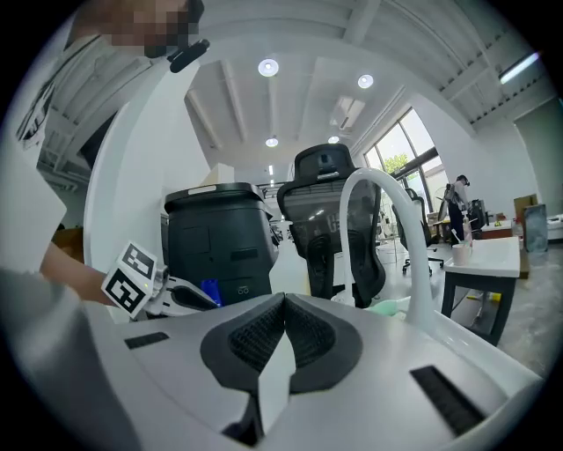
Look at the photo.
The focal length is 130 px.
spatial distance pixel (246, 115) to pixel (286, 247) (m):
6.98
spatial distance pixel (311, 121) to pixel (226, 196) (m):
6.82
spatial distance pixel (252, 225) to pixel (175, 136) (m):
2.57
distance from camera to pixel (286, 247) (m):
0.27
